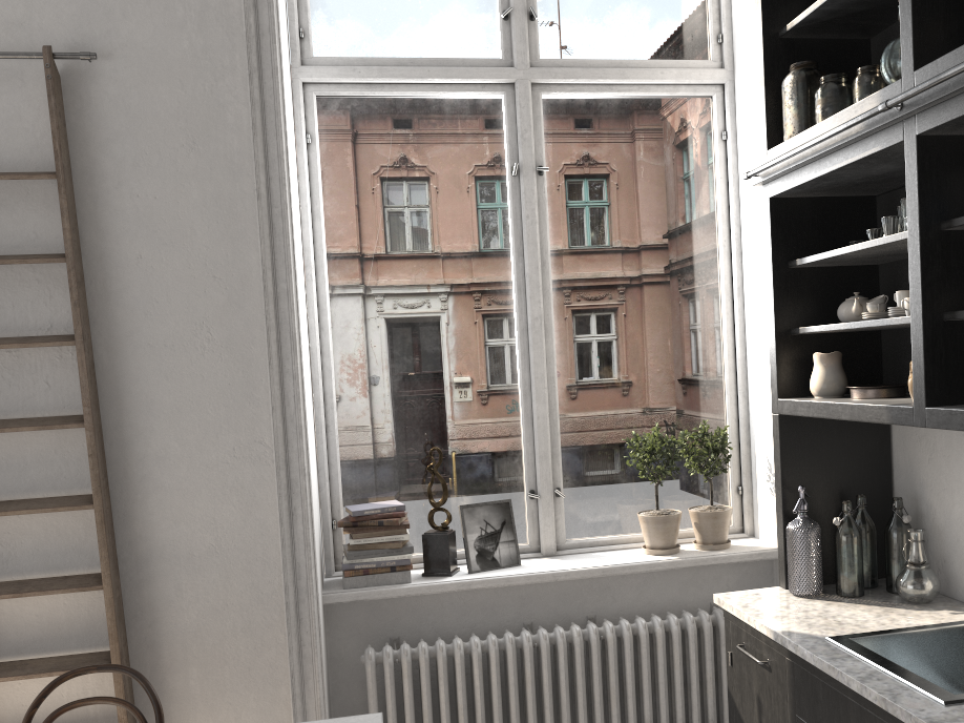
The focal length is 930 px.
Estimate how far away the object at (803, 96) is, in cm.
290.4
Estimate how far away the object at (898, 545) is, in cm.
295.5
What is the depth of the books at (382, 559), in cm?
352.9
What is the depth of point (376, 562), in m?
3.502
